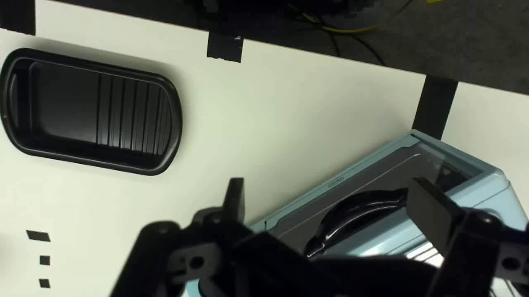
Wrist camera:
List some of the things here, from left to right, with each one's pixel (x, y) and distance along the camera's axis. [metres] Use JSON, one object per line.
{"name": "black baking pan", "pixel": [54, 106], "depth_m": 0.454}
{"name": "light blue toaster oven", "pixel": [470, 181], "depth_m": 0.288}

